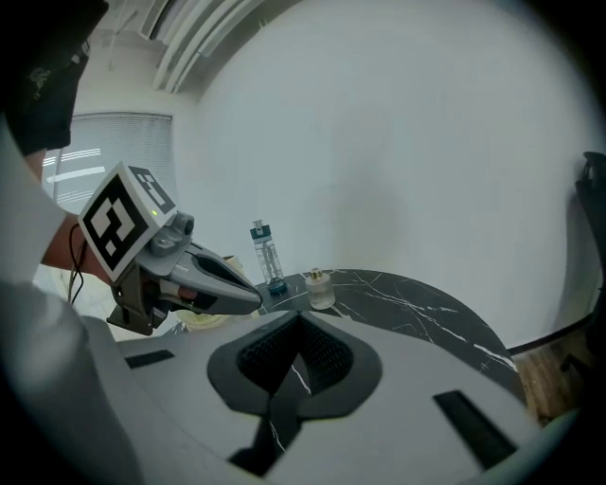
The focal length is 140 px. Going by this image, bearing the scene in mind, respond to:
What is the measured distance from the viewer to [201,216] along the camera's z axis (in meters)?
0.924

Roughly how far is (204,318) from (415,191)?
2.304 ft

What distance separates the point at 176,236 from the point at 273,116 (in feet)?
2.677

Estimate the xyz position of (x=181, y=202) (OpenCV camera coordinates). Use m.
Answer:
(-1.036, -0.322, 0.978)

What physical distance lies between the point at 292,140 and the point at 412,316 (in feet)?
2.572

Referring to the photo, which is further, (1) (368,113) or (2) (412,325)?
(1) (368,113)

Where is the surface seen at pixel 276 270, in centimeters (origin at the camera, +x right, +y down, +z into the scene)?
(-9.5, 10.6, 48.8)

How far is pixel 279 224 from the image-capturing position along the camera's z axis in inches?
28.70

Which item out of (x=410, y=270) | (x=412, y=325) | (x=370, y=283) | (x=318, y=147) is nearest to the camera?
(x=412, y=325)

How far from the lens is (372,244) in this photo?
55.0cm

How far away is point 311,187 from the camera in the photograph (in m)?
0.622

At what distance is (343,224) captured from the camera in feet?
1.948

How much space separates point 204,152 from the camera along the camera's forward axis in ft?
2.664

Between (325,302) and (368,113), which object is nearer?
(325,302)

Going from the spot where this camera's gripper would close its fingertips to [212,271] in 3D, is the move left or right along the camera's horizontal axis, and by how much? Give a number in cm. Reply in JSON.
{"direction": "left", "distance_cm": 10.6}

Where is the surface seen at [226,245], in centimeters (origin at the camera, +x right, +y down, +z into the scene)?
(-51.7, 3.9, 90.0)

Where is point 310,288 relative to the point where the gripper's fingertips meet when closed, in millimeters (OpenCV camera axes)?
(24, 67, 237)

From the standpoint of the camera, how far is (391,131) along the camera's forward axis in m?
0.405

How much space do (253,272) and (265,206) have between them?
425 mm

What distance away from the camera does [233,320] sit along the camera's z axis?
248 mm

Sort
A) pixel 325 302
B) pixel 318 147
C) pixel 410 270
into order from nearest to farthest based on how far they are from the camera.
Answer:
1. pixel 325 302
2. pixel 410 270
3. pixel 318 147

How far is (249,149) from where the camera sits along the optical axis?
69.8 centimetres

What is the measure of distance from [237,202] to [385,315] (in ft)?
2.872

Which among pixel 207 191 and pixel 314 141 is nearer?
pixel 314 141

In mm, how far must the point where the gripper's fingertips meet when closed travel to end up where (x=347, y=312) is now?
254

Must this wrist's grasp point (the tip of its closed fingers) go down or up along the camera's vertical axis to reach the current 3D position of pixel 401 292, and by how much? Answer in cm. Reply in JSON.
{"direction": "down", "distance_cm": 7.9}

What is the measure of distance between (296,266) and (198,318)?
55.4 cm
